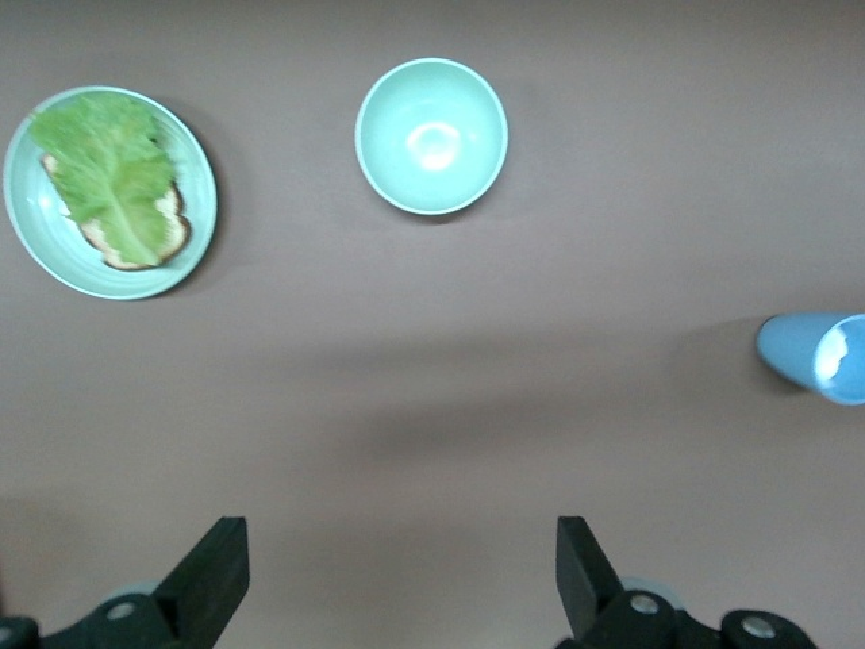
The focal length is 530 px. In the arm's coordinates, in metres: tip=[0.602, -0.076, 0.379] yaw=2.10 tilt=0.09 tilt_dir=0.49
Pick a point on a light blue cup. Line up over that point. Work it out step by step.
Light blue cup: pixel (812, 348)
Spot straight below the gripper: (428, 323)
Error right in the picture ~ 0.336 m
Error up in the picture ~ -0.011 m
Picture right, in the arm's axes = (cos(yaw), sin(yaw)) = (cos(2.10), sin(2.10)) = (-0.505, 0.863)
Picture up, in the arm's axes = (-sin(yaw), cos(yaw)) = (-0.863, -0.505)
Move = error right * picture right + error up * picture up = 0.336 * (-0.505, 0.863) + (-0.011) * (-0.863, -0.505) = (-0.160, 0.296) m
Target = tip + move = (0.602, -0.076) + (-0.160, 0.296) = (0.442, 0.220) m
Distance to move = sqrt((-0.160)**2 + 0.296**2) = 0.336 m
Lined up before moving (within 0.02 m)? 0.336 >= 0.02, so no
